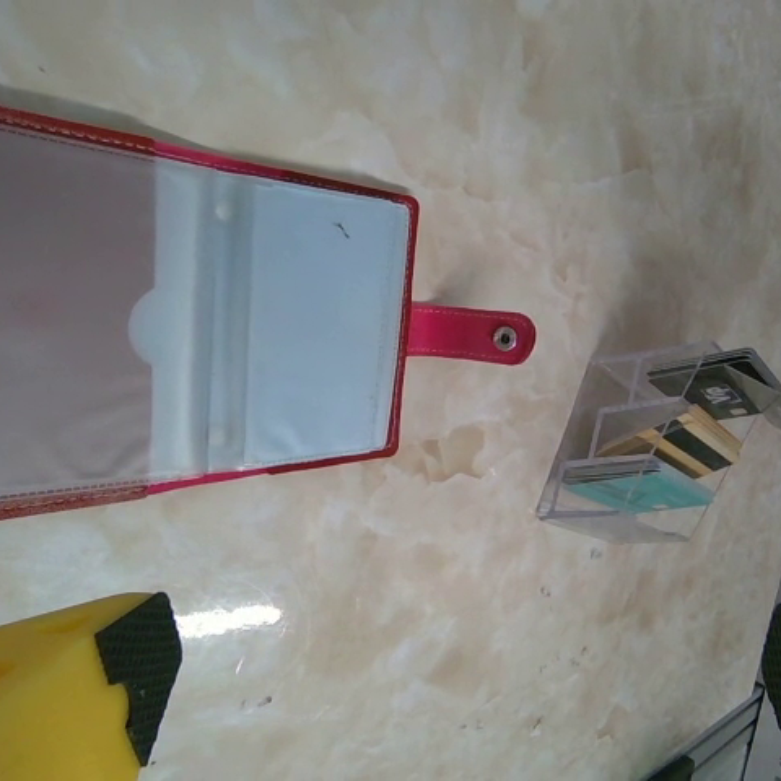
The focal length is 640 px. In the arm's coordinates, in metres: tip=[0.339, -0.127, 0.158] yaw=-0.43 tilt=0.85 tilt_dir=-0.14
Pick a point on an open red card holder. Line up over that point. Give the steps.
Open red card holder: at (183, 327)
Spot straight below the gripper: (124, 439)
Offset right in the image ≈ 0.019 m
Offset up in the image ≈ 0.031 m
Image right, in the arm's axes = (cos(yaw), sin(yaw)) = (cos(-0.43), sin(-0.43)) = (0.909, -0.417)
Image up, in the arm's axes = (-sin(yaw), cos(yaw)) = (0.417, 0.909)
Move = offset right × image right + offset up × image up = 0.019 × (0.909, -0.417) + 0.031 × (0.417, 0.909) = (0.030, 0.020) m
Target = tip + move = (0.339, -0.127) + (0.030, 0.020) = (0.369, -0.107) m
Length of the move = √(0.030² + 0.020²) = 0.036 m
Already lined up (within 0.02 m)? 0.036 ≥ 0.02, so no
